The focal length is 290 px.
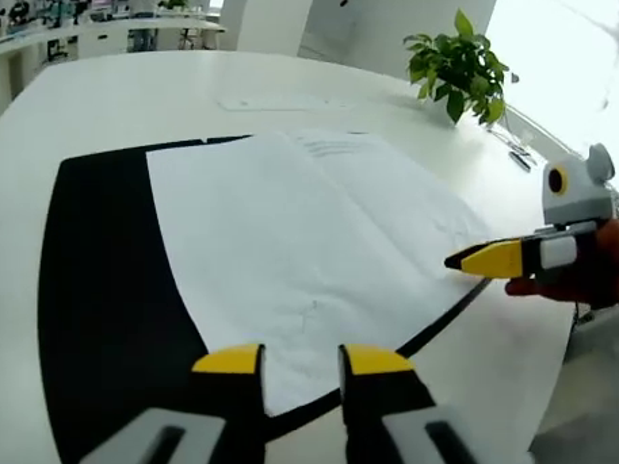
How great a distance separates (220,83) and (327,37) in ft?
10.18

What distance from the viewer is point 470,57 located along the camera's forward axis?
0.68m

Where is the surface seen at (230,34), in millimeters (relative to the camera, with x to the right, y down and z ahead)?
(-768, -1942, 2252)

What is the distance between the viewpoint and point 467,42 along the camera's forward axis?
636mm

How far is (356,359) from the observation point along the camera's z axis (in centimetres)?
9.5

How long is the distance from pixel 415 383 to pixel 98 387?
0.534ft

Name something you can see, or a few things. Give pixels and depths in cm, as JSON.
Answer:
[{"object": "potted plant", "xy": [459, 66], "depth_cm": 68.3}]

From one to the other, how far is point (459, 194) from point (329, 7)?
3.42m

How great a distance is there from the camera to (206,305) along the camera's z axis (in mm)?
176

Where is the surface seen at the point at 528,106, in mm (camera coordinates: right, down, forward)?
(1835, -997, 1672)

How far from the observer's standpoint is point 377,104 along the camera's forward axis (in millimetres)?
697

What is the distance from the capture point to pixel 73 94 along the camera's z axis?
1.199 feet

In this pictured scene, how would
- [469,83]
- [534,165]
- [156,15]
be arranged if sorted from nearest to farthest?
[469,83], [534,165], [156,15]

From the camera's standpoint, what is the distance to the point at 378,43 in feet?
8.10

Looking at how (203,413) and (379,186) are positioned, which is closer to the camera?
(203,413)

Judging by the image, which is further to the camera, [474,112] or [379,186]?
[474,112]

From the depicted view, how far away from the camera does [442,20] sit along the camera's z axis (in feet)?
6.18

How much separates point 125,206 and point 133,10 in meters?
4.51
